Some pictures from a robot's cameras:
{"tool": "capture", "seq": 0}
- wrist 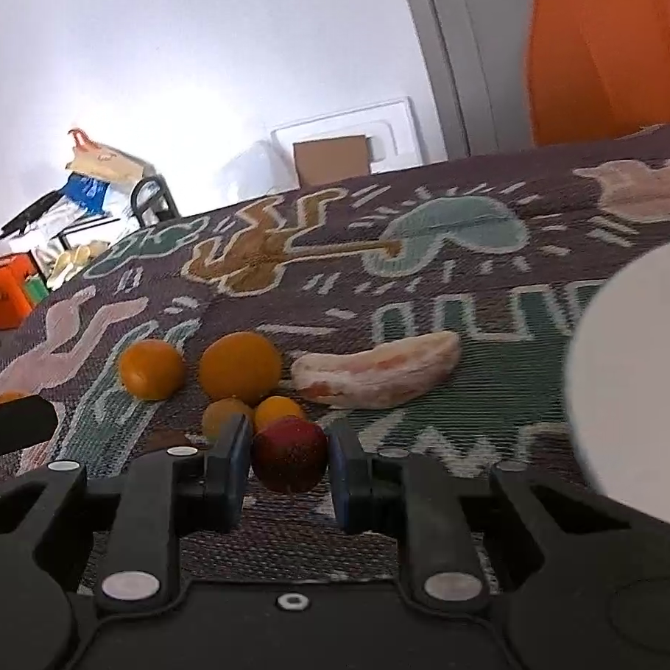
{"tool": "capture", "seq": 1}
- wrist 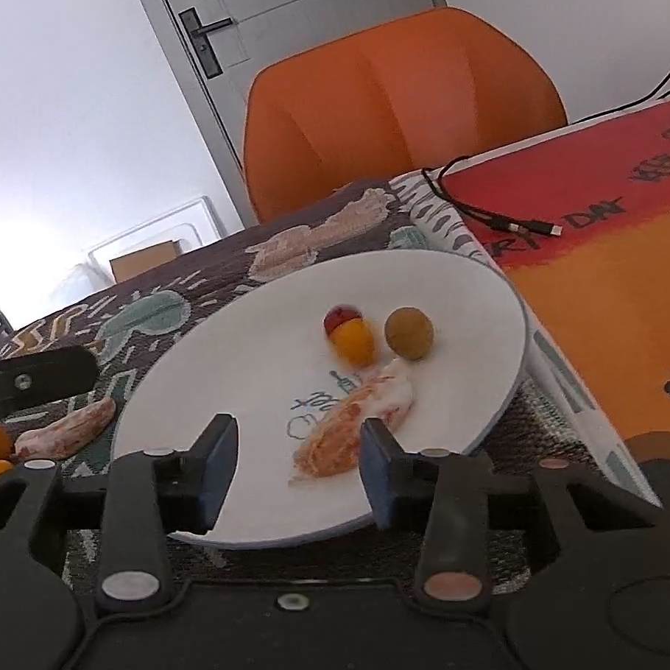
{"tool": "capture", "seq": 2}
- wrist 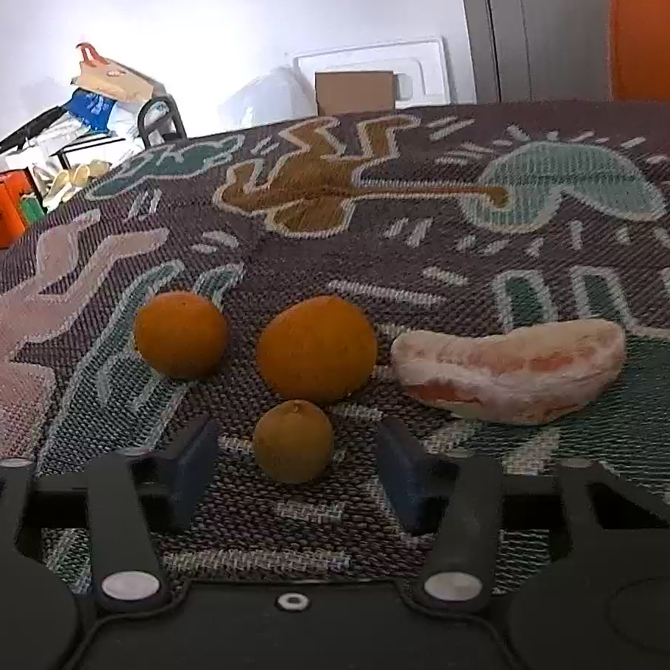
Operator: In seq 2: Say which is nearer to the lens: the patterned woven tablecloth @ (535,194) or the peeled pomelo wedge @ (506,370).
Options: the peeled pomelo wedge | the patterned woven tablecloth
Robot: the peeled pomelo wedge
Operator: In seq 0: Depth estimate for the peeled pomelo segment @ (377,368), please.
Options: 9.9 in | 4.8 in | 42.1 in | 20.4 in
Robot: 9.9 in
